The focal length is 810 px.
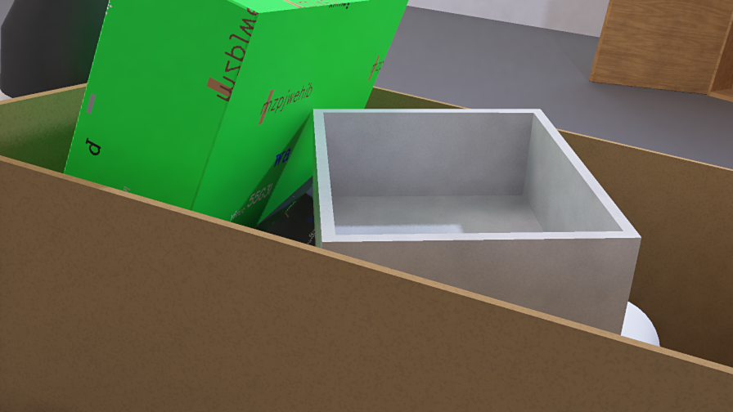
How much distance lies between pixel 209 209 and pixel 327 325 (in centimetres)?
11.0

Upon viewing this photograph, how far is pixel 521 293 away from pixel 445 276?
0.108ft

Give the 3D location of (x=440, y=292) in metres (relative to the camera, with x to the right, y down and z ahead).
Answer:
(0.024, 0.028, 0.265)

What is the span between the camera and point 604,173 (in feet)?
1.74

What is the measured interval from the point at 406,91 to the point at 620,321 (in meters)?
1.16

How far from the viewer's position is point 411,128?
0.44 metres

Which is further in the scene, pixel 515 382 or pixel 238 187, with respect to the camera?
pixel 238 187

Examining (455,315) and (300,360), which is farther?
(300,360)

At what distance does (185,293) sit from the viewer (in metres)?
0.30

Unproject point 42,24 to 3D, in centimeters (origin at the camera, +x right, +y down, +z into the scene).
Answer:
(-17.8, -10.0, 44.5)

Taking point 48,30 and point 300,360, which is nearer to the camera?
point 300,360

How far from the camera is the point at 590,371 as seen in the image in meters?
0.26

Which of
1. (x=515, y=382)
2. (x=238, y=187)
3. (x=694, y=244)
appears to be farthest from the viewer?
(x=694, y=244)

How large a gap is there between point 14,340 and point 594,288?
0.24 meters

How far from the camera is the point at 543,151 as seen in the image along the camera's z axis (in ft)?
1.40

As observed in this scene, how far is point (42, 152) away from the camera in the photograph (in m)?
0.41

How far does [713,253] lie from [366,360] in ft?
1.08

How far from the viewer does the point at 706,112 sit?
71.65 inches

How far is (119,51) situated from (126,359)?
0.414 feet

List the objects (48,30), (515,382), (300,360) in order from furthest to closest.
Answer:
(48,30)
(300,360)
(515,382)

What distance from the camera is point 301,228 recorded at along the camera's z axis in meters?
0.44

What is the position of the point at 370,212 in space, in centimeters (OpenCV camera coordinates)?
(0.2, 0.3, 44.2)

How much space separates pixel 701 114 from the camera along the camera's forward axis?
1786 mm
